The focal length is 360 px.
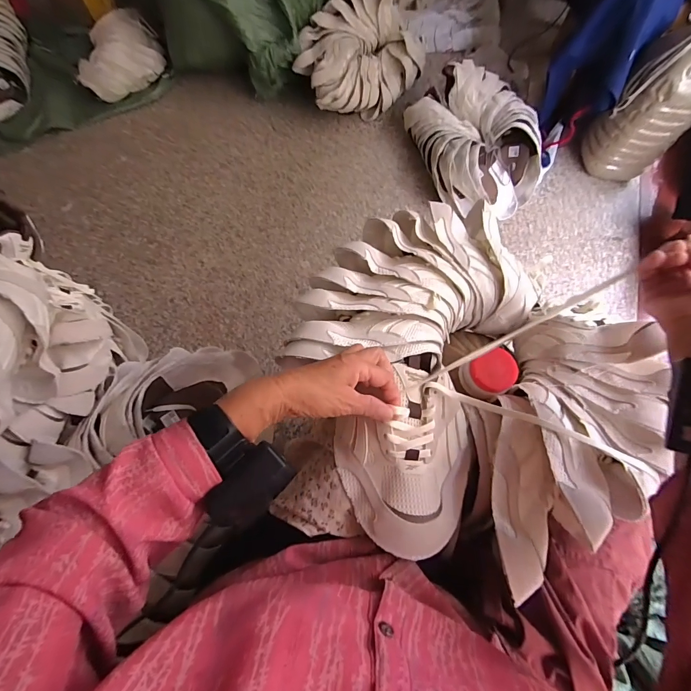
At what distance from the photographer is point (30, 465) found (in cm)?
52.4

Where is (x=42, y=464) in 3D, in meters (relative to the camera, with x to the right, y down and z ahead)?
(-0.441, 0.171, 0.533)

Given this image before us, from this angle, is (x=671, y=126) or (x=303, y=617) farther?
(x=671, y=126)

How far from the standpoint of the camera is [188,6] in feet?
3.245

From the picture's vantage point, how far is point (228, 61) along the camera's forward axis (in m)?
1.098

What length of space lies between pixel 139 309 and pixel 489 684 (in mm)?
967

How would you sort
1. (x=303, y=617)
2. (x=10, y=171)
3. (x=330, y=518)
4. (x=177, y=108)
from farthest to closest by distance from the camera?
(x=177, y=108), (x=10, y=171), (x=330, y=518), (x=303, y=617)

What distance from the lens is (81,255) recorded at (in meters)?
0.954

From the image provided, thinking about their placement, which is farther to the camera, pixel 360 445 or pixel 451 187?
pixel 451 187

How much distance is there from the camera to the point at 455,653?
28.9cm

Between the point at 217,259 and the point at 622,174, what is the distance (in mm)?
1218

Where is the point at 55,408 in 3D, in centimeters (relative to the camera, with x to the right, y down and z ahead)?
(-43.6, 9.2, 54.5)

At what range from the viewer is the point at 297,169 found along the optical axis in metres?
1.074

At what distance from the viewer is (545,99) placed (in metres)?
0.973

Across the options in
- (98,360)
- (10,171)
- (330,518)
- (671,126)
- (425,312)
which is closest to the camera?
(330,518)

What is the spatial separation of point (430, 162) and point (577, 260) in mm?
496

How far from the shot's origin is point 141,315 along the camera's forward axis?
0.914m

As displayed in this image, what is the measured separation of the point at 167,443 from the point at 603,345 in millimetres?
502

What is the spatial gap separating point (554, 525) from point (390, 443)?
210 millimetres

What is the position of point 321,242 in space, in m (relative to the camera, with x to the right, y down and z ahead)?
(-0.067, -0.295, 0.995)

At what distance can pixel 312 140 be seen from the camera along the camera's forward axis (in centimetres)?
111.2

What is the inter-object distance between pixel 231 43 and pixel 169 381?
42.57 inches

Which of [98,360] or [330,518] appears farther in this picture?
[98,360]
